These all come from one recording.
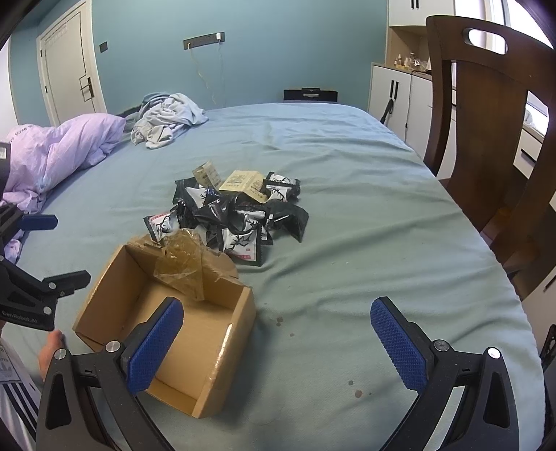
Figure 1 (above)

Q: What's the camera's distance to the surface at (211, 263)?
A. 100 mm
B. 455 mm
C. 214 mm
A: C
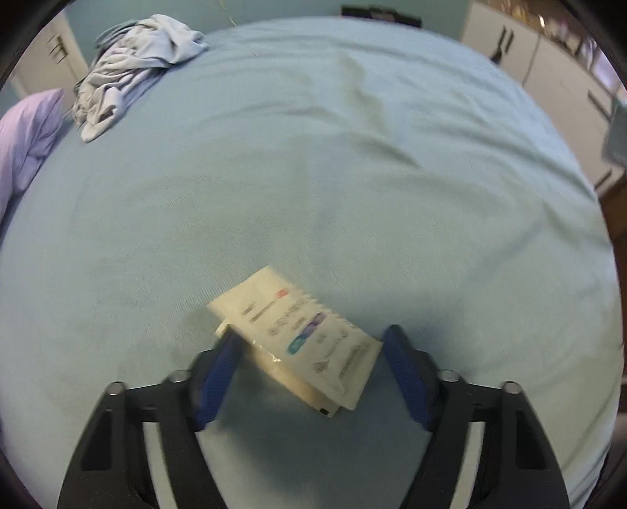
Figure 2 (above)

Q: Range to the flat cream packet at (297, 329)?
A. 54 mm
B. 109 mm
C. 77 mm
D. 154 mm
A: B
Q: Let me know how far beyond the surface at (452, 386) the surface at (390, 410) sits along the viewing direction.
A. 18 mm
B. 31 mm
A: B
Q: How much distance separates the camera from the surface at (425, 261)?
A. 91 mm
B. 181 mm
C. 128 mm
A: C
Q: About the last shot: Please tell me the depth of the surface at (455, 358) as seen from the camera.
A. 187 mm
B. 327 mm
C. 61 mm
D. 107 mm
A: D
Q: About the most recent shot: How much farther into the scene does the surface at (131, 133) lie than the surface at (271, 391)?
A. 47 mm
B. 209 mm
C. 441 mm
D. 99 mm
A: D
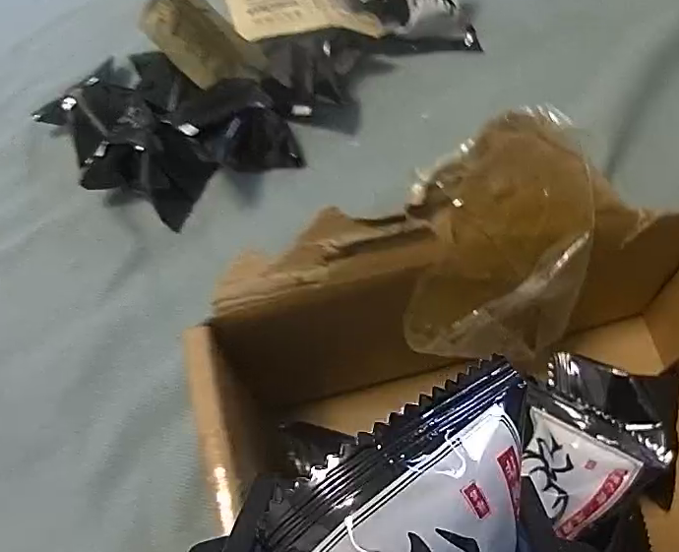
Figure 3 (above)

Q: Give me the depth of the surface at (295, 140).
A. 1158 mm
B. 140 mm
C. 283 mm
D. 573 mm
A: C
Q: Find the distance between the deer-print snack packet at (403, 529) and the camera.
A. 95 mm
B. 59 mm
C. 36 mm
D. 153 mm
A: A
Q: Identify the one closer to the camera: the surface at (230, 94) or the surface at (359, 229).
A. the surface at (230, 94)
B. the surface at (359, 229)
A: B
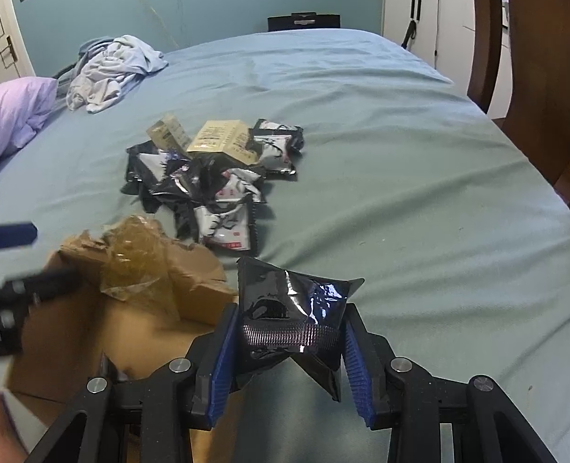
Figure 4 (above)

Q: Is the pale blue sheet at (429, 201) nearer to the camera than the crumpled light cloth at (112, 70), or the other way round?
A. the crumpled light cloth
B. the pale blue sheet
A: B
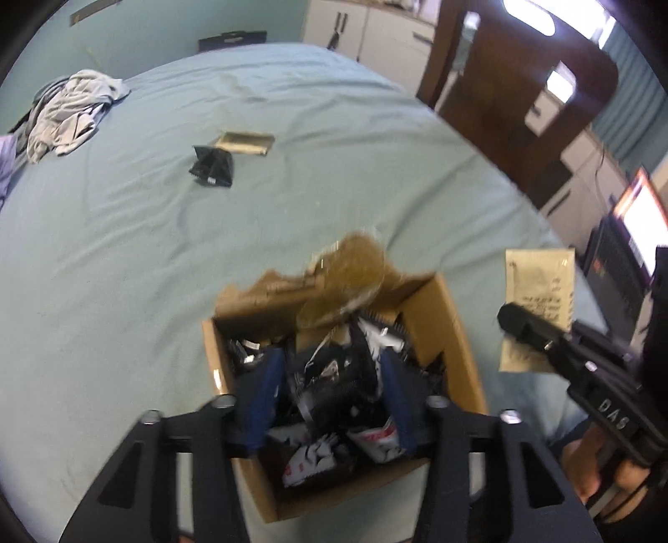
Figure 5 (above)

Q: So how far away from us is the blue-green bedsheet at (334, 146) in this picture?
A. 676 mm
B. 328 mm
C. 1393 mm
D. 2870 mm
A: B
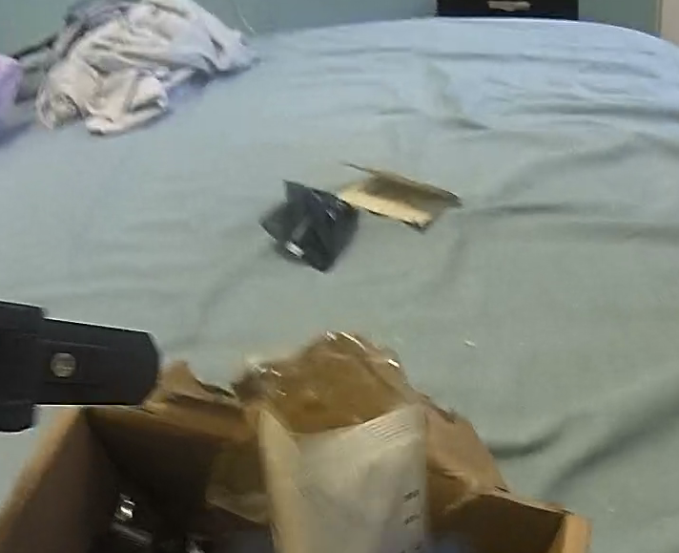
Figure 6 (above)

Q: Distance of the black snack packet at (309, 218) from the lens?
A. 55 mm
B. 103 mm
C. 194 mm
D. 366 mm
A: D
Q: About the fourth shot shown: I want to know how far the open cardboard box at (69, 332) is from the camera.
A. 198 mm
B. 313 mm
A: A
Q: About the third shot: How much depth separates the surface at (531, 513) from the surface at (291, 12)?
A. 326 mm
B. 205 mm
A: B
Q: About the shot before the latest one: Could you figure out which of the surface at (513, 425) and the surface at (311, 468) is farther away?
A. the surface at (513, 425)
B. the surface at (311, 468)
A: B
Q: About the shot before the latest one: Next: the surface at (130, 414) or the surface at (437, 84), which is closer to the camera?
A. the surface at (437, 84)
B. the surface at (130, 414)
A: B
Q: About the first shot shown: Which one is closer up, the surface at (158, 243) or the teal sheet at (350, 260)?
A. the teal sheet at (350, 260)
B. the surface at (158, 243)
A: B
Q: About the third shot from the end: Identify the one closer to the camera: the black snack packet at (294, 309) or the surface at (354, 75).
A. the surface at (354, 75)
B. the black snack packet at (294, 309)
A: B
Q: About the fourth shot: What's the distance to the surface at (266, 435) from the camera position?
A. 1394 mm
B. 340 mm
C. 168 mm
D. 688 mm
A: C
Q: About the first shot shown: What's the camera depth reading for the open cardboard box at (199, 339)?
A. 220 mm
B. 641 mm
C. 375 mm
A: A
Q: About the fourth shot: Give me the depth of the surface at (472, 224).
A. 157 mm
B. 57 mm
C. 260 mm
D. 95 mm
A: C
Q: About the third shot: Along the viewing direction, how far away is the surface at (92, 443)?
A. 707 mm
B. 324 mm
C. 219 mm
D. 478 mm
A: C
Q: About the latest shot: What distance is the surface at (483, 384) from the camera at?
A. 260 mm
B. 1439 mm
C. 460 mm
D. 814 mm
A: A
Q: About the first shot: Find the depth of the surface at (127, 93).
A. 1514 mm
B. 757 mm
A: A
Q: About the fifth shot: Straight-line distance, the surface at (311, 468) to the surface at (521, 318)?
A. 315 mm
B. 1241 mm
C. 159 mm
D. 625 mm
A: C
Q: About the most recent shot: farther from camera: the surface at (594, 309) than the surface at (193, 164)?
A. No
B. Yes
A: A
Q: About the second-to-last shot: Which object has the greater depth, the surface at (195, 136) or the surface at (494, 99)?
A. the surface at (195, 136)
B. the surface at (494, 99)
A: B
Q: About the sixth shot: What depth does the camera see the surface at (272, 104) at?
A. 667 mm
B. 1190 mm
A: A
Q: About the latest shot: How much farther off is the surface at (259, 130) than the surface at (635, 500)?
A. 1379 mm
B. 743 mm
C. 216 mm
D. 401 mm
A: D
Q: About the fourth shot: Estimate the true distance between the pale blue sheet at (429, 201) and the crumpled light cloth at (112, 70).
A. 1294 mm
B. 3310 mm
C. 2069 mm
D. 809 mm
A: D
